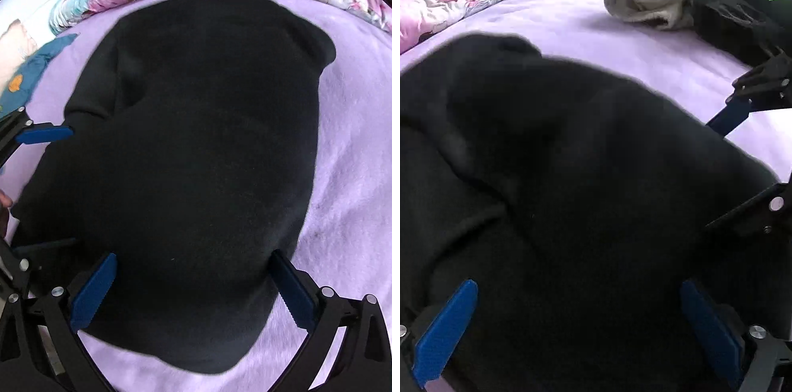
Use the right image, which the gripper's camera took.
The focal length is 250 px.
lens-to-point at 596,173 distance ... 14 centimetres
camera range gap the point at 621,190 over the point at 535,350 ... 3 centimetres
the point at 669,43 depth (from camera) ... 38 centimetres
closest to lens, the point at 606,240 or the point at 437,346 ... the point at 437,346
